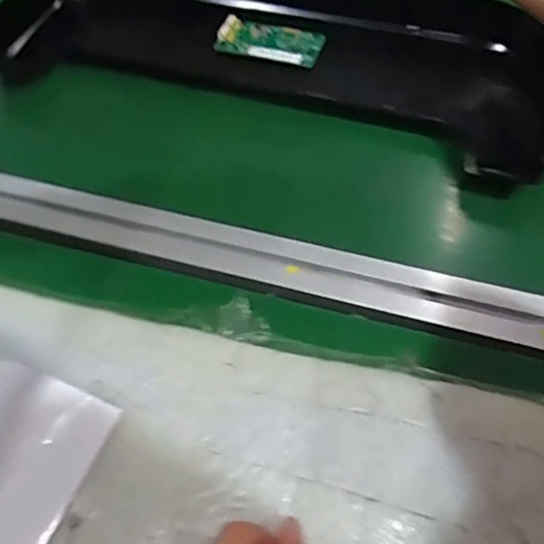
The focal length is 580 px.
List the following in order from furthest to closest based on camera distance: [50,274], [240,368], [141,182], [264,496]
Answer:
[141,182] → [50,274] → [240,368] → [264,496]

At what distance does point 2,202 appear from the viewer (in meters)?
0.446

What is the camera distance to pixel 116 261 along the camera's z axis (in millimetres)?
418

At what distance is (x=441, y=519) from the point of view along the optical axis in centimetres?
30.7

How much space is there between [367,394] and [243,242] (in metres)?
0.143

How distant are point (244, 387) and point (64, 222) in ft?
0.645

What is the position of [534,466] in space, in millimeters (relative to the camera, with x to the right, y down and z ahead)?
(143, 105, 319)

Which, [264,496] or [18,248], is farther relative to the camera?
[18,248]

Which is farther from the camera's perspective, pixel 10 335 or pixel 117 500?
pixel 10 335

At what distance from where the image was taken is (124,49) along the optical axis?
53.3cm

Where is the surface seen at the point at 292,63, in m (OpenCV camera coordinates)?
(0.018, -0.187, 0.512)

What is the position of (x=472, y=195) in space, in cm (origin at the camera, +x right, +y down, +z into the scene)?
(15.0, -5.7, 43.2)

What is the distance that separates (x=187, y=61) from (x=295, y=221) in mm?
182

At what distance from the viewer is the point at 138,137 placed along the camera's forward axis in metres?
0.498

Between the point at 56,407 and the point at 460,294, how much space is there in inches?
10.35

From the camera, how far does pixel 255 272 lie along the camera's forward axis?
0.404 metres

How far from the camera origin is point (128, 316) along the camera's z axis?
386mm

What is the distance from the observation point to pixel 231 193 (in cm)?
49.5

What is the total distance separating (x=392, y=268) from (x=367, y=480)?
0.475 feet

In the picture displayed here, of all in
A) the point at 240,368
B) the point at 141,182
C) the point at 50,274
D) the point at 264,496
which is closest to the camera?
the point at 264,496

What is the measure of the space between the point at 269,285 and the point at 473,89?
280 mm

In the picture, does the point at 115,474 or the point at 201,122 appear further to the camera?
the point at 201,122

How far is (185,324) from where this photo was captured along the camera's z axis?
0.377 m
